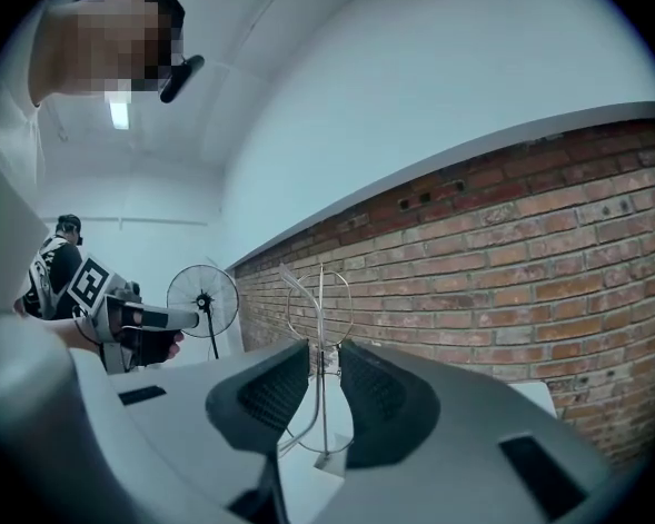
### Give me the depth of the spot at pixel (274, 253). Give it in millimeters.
Roughly 1255 millimeters

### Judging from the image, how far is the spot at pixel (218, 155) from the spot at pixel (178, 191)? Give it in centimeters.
Roughly 78.3 centimeters

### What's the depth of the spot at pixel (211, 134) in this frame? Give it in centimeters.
Roughly 156.0 centimeters

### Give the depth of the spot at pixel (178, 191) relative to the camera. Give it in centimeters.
Roughly 177.1 centimeters

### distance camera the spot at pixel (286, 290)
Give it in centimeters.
Roughly 112.7 centimeters

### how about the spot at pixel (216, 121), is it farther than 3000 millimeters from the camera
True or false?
False

